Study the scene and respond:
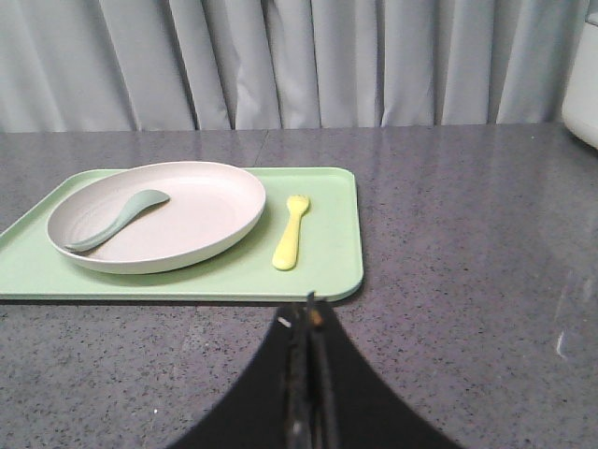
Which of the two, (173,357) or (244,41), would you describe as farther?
(244,41)

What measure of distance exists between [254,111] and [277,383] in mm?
743

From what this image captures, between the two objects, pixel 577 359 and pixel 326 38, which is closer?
pixel 577 359

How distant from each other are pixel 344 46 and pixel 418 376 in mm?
554

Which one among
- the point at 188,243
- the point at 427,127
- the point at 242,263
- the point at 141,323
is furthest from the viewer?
the point at 427,127

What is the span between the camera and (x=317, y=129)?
0.78m

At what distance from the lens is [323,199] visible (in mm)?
547

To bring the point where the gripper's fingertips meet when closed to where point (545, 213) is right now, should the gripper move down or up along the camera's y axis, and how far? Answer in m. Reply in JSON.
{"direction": "up", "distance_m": 0.032}

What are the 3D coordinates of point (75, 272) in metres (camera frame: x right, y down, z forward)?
(-0.208, 0.056, 0.437)

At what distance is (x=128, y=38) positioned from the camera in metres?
0.74

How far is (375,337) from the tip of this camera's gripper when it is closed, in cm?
24.6

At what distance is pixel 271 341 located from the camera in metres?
0.09

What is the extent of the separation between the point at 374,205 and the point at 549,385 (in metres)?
0.27

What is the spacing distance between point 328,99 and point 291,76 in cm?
7.1

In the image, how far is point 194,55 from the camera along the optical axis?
0.75m

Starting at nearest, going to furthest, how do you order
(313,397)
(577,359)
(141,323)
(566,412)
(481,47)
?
(313,397), (566,412), (577,359), (141,323), (481,47)

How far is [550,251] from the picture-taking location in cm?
43.7

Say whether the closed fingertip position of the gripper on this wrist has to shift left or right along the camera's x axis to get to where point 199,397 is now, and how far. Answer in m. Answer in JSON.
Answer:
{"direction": "left", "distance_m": 0.067}

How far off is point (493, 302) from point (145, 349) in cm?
27.7

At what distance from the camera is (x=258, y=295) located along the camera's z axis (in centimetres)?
37.8

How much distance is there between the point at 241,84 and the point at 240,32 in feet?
0.27

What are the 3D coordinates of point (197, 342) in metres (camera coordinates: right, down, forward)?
(-0.075, 0.098, 0.352)

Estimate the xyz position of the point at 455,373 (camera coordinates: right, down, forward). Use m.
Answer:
(0.109, 0.109, 0.315)

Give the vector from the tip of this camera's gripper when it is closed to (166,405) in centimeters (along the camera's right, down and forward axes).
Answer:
(-8.7, 9.3, 18.7)

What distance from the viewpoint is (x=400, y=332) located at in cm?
35.2

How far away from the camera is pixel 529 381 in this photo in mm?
307

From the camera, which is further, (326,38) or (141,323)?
(326,38)
